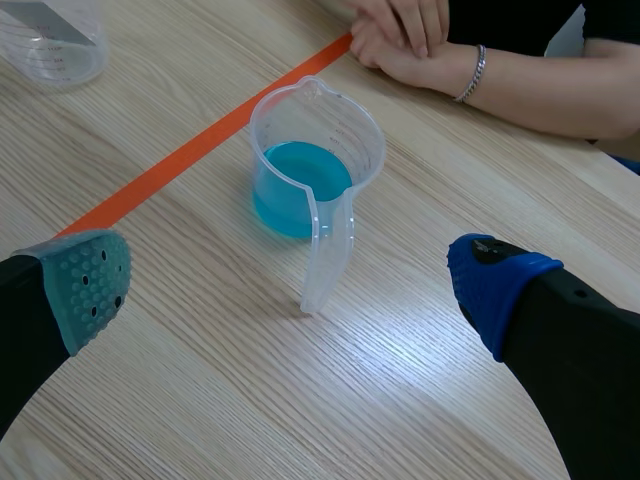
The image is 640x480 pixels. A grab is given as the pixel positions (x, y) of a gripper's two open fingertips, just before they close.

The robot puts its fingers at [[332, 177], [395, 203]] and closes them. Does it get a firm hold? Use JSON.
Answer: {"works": true}

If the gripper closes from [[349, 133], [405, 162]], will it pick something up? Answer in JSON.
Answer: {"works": false, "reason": "finger_hits_object"}

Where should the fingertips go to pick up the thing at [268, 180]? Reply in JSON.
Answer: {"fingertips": [[235, 172], [357, 222]]}

